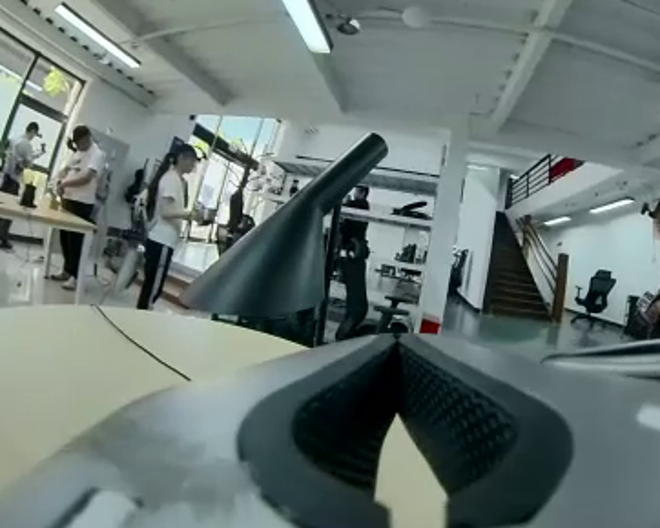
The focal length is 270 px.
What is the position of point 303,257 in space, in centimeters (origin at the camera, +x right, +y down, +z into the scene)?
(-2.6, -0.6, 27.1)

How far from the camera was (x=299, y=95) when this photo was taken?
2.786 meters

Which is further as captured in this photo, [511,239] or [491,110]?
[511,239]

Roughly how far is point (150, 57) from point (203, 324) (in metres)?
3.344

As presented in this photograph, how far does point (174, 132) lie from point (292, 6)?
3.676 meters

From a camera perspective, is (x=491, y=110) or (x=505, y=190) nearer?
(x=491, y=110)

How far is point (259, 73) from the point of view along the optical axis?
8.079 feet

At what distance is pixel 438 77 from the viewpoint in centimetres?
185.9

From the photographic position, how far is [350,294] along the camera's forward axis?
73.97 inches

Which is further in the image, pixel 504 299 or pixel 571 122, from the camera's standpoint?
pixel 504 299

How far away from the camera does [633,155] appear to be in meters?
1.747

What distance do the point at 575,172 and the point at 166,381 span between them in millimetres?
4912

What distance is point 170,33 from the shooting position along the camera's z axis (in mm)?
1954

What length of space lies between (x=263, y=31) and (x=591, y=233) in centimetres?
545.2

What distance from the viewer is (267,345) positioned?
0.797m

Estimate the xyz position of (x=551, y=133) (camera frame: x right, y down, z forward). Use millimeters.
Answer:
(2285, -1264, 2041)

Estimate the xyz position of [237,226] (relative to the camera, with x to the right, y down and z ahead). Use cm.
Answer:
(-66.8, -25.1, 198.1)

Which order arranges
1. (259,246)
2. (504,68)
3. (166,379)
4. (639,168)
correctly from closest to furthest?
1. (259,246)
2. (166,379)
3. (504,68)
4. (639,168)

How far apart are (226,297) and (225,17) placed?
2560 millimetres

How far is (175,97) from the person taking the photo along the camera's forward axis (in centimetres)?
331.5

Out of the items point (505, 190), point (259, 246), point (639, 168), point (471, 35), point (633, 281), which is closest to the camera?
point (259, 246)

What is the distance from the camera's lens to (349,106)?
2672mm

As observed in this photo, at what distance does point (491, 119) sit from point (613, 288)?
11.230 feet
